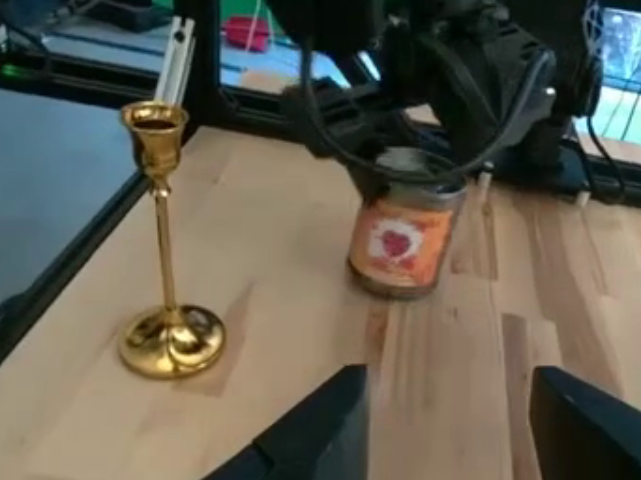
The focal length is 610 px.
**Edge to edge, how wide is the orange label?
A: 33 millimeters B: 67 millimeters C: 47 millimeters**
B

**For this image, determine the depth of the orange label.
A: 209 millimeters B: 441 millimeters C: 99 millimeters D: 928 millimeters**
B

